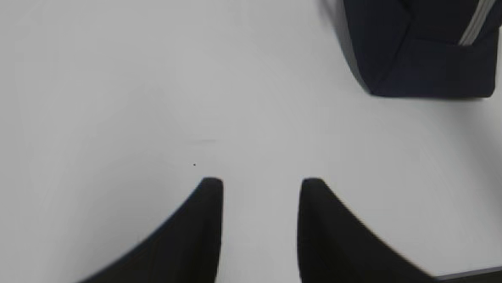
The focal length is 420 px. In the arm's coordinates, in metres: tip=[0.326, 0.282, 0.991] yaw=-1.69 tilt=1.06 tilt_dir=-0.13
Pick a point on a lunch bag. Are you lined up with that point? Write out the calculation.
Lunch bag: pixel (426, 11)
Spot straight below the gripper: below the picture
Gap right in the picture ≈ 0.159 m
Gap up in the picture ≈ 0.273 m
Picture right, in the arm's axes = (cos(yaw), sin(yaw)) = (cos(-1.69), sin(-1.69)) = (-0.119, -0.993)
Picture up, in the arm's axes = (-sin(yaw), cos(yaw)) = (0.993, -0.119)
Move = gap right · picture right + gap up · picture up = 0.159 · (-0.119, -0.993) + 0.273 · (0.993, -0.119) = (0.252, -0.190) m
Goal = tip + move = (0.326, 0.282) + (0.252, -0.190) = (0.578, 0.092) m
Length of the move = √(0.252² + (-0.190)²) = 0.316 m
Lined up (within 0.02 m)? 0.316 ≥ 0.02, so no
